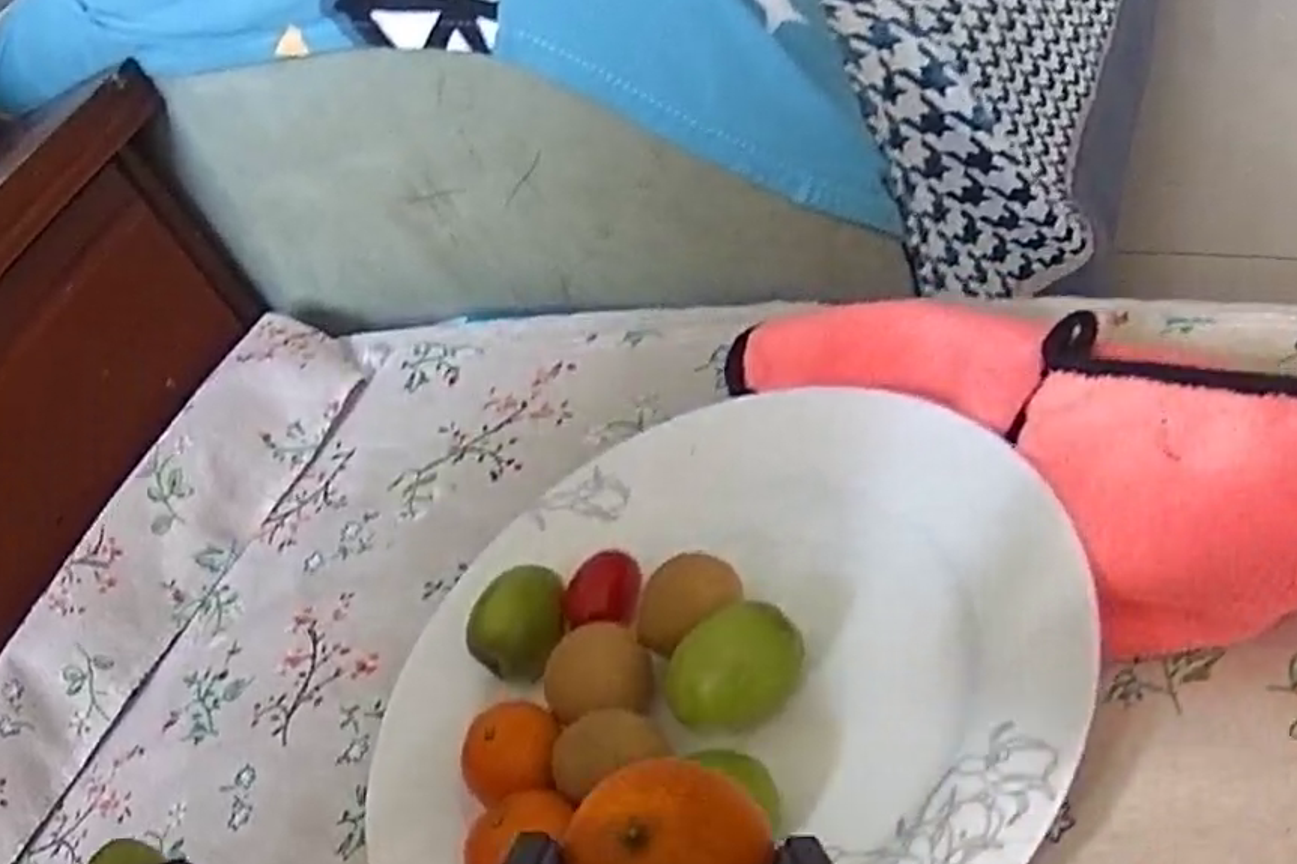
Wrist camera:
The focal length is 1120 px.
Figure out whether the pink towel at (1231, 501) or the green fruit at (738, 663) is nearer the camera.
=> pink towel
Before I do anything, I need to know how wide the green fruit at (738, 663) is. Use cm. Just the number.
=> 3.6
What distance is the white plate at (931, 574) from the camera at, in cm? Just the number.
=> 28.4
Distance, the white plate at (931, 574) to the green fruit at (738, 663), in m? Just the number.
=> 0.057
